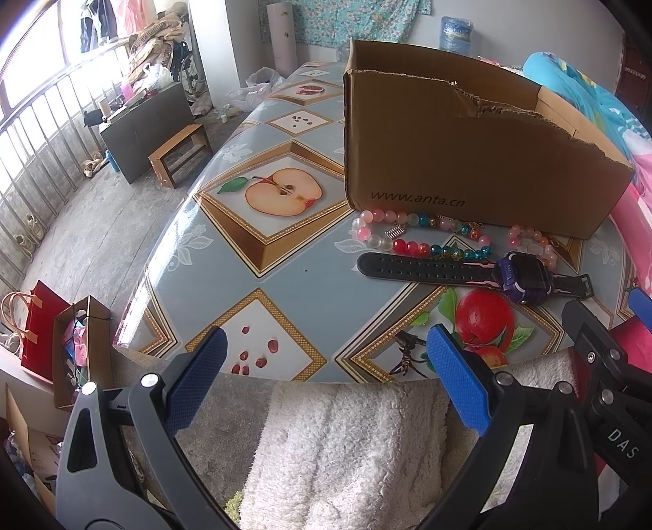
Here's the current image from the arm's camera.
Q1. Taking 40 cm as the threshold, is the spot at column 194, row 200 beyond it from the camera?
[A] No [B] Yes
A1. A

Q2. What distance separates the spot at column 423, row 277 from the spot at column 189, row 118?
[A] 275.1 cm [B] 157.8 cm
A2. B

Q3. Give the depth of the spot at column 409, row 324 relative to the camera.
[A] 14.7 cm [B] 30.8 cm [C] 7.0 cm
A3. A

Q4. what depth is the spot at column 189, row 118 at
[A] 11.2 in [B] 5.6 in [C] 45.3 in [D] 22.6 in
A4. C

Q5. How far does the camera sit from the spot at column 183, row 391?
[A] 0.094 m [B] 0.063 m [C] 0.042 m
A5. B

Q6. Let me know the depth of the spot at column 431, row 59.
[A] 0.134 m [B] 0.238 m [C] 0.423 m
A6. B

